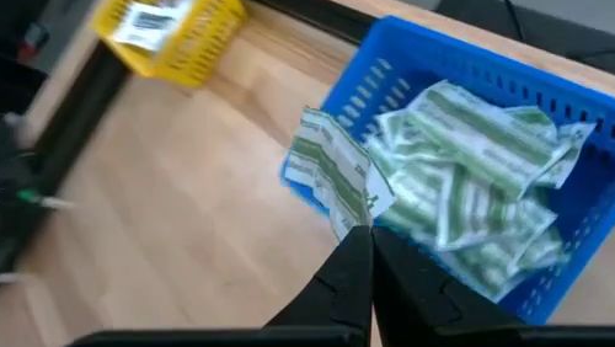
Query: If I'm looking through this camera, how far away is the point at (x=228, y=155)? Report lengths in inches. Just the number.
Result: 13.7
Query: Would you say the green-and-white strip packet located at (x=332, y=172) or the point at (x=206, y=39) is farther from the camera?
Result: point at (x=206, y=39)
Query: Need the farther of the point at (x=218, y=43) and the point at (x=43, y=265) from the camera.
Result: point at (x=43, y=265)
Query: From this vantage point, how far off is the point at (x=520, y=169)? Report lengths in inches. Just the number.
Result: 7.1
Query: How far is the point at (x=44, y=137) from me, looking through this camera? Report lengths in inches. Just the number.
Result: 20.2
Query: What depth does the camera see the point at (x=108, y=105) at? Report lengths in inches. Just the number.
Result: 18.9
